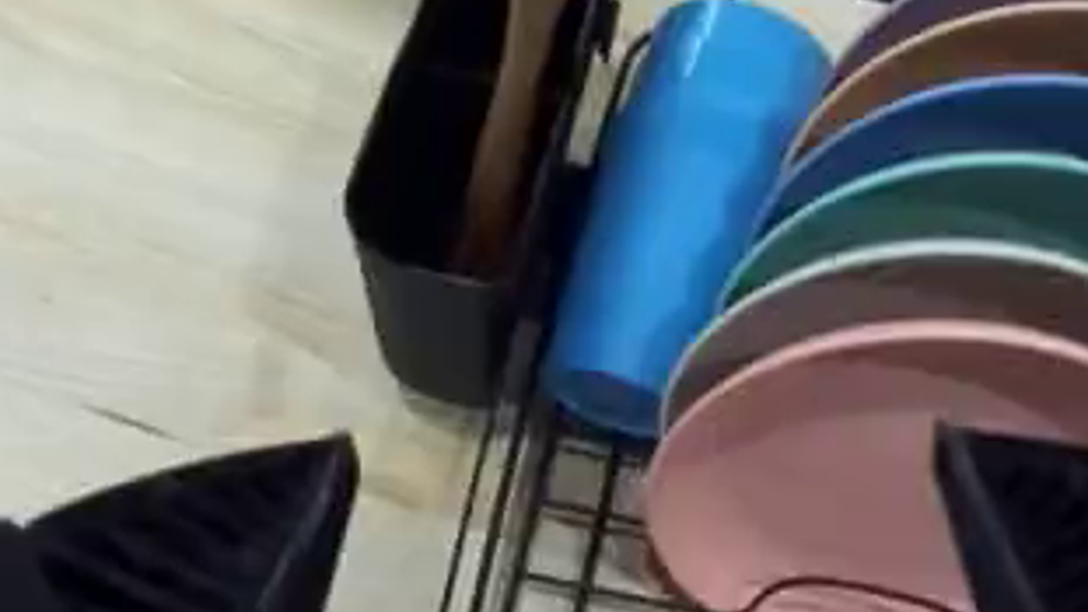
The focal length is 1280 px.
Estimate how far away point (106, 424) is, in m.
0.454
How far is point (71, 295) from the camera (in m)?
0.473
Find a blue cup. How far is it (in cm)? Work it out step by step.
Pixel: (732, 75)
Edges: (570, 412), (763, 8)
Apparent span = sqrt((763 - 570)**2 + (412 - 8)**2) = 448 px
Real span ~ 16.2 cm
Depth = focal length * real span / apparent span = 1280 * 16.2 / 448 = 46.3 cm
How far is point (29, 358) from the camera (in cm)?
45.9
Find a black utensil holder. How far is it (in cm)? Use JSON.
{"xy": [446, 316], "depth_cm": 37.6}
